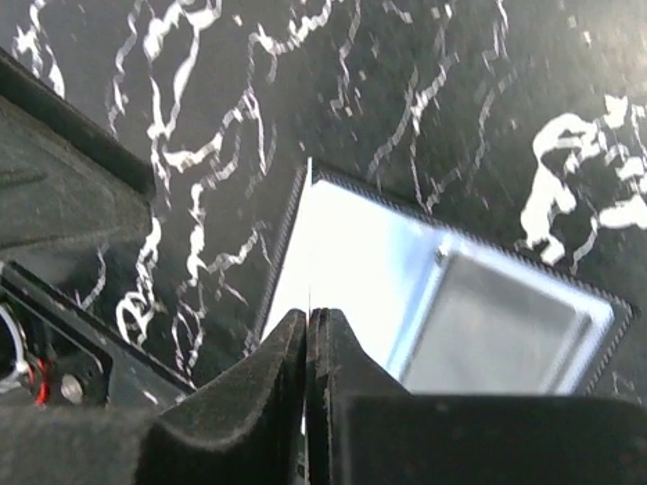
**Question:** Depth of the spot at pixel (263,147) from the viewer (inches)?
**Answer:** Roughly 10.8in from the viewpoint.

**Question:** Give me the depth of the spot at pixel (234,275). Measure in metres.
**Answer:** 0.299m from the camera.

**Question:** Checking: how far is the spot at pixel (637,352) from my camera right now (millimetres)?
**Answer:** 204mm from the camera.

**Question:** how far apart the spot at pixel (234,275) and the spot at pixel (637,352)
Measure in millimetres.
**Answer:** It's about 195mm.

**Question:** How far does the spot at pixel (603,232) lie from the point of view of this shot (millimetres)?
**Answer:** Roughly 204mm from the viewpoint.

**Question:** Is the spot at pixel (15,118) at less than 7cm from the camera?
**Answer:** Nope

